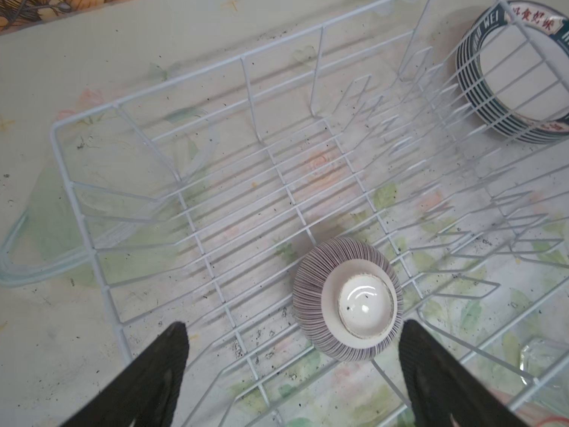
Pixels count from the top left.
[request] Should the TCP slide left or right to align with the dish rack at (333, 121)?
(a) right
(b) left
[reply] (a)
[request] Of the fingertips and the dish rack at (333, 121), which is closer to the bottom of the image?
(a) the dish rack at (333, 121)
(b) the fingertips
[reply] (b)
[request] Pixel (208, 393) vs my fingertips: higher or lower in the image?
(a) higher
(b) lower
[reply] (b)
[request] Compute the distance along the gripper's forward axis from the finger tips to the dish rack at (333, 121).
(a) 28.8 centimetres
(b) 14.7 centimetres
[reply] (a)
